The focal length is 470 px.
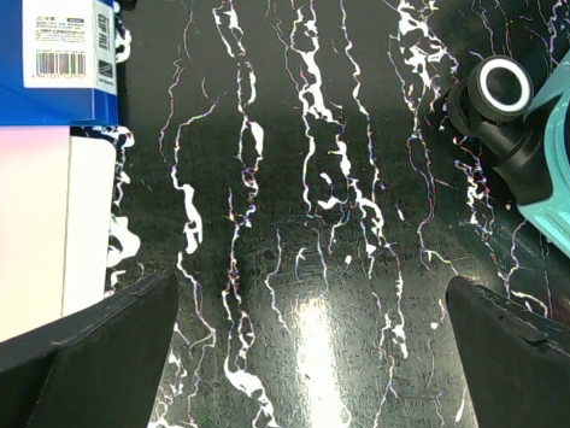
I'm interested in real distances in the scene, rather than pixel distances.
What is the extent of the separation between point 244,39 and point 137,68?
8.7cm

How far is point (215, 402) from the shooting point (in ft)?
1.128

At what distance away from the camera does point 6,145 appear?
338 millimetres

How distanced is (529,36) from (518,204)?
16.9 centimetres

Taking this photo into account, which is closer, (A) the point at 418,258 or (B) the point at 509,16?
(A) the point at 418,258

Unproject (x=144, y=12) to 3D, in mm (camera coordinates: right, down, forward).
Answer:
(-111, -159, 382)

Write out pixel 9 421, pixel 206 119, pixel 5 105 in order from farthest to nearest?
pixel 206 119
pixel 5 105
pixel 9 421

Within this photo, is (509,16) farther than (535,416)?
Yes

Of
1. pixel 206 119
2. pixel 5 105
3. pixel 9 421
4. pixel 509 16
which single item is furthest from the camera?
pixel 509 16

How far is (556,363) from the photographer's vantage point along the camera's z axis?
80mm

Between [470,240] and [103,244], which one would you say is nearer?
[103,244]

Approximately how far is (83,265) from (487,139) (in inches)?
12.73

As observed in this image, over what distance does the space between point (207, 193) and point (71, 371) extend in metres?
0.284

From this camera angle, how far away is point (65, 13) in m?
0.338

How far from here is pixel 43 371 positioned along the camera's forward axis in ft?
0.258

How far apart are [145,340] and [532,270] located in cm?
37.2

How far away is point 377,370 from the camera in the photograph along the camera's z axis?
363mm

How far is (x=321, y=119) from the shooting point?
0.389 metres

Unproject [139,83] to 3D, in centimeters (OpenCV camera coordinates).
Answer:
(-11.2, -10.0, 37.3)

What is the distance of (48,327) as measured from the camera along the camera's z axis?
0.100m

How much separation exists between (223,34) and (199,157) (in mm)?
105

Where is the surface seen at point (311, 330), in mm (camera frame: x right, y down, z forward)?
(21, 91, 361)

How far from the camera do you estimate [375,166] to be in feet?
1.278
